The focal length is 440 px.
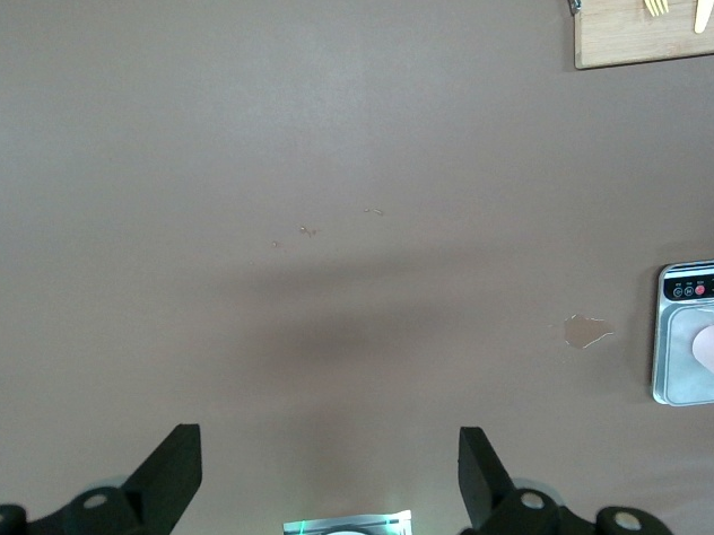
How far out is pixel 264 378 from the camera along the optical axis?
599mm

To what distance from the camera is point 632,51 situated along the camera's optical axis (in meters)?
0.51

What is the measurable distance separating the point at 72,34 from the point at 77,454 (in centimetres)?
55.0

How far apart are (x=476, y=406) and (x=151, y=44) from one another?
619mm

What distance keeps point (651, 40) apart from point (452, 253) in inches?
13.12

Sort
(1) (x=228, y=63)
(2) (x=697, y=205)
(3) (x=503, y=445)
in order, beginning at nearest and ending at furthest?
1. (1) (x=228, y=63)
2. (2) (x=697, y=205)
3. (3) (x=503, y=445)

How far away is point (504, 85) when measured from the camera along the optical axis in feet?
1.71

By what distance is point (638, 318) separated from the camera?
593mm

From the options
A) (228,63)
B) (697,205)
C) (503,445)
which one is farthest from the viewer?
(503,445)

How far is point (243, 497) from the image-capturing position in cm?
64.2

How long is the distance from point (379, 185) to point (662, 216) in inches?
14.61

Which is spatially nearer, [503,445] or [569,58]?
[569,58]

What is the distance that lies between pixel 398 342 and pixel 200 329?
0.868 feet

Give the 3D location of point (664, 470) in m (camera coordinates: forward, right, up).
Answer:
(0.649, 0.464, -0.306)

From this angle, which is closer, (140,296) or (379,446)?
(140,296)

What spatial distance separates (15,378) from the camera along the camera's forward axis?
0.59 m

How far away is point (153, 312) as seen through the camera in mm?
574

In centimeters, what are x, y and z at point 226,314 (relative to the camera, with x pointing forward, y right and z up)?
(57.7, -17.2, -6.2)

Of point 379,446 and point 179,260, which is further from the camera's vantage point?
point 379,446

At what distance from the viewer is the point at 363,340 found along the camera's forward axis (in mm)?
590

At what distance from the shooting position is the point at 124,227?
548mm

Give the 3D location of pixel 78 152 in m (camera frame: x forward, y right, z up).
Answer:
(0.526, -0.335, 0.138)

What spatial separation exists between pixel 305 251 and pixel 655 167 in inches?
17.93
